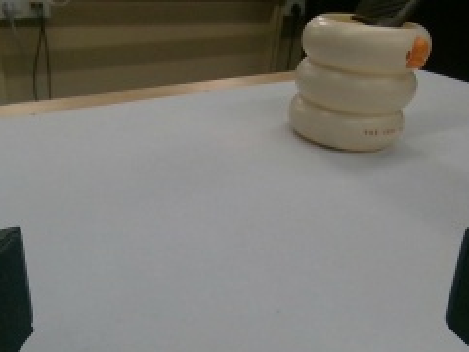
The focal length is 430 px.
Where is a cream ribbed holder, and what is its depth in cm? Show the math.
Pixel: (356, 81)
Opposite edges: (346, 149), (369, 26)
Size in pixels = √((369 − 346)² + (149 − 26)²) = 125 px
True size ≈ 9.6 cm
Depth = focal length × true size ÷ size in pixels = 430 × 9.6 ÷ 125 = 33.0 cm
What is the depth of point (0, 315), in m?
0.08
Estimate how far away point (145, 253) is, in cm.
23.7
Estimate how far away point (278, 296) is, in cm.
21.5
